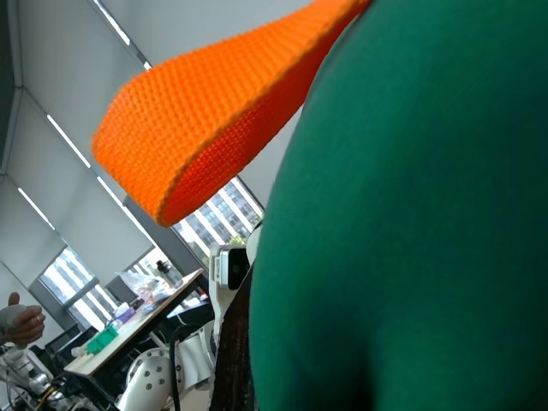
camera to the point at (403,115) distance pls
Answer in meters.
~0.052 meters
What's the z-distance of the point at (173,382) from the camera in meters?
~0.343 meters
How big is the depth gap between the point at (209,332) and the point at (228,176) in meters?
~0.273 meters
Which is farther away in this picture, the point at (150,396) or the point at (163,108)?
the point at (150,396)
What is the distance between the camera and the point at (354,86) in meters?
~0.054 meters
